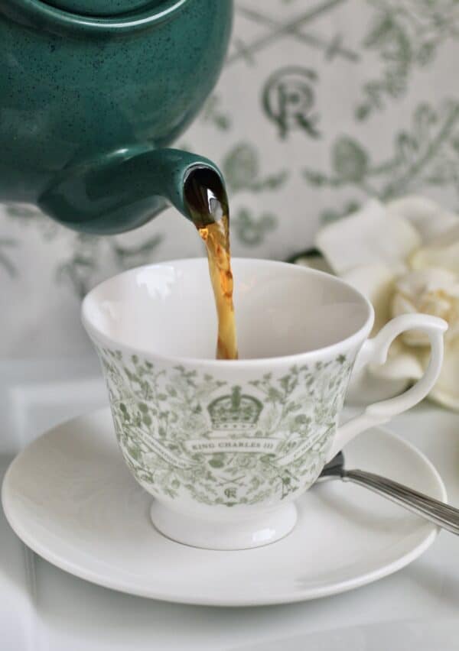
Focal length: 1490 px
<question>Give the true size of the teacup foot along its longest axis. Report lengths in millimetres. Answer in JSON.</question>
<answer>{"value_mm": 44}</answer>
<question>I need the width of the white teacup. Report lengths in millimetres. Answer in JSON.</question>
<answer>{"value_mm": 92}</answer>
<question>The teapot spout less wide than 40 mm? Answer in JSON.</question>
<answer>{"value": true}</answer>
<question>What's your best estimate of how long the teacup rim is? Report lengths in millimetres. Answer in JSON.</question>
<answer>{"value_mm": 88}</answer>
